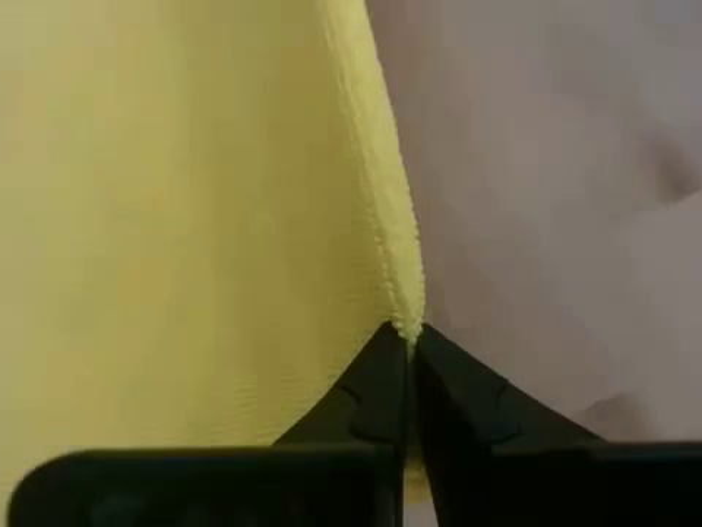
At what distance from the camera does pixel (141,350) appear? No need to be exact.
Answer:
Looks like 15 centimetres.
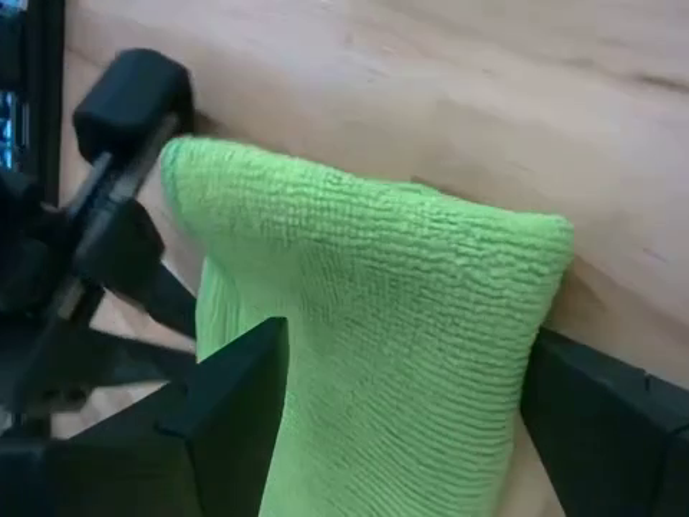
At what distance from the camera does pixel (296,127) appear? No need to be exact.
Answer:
Looks like 15 centimetres.
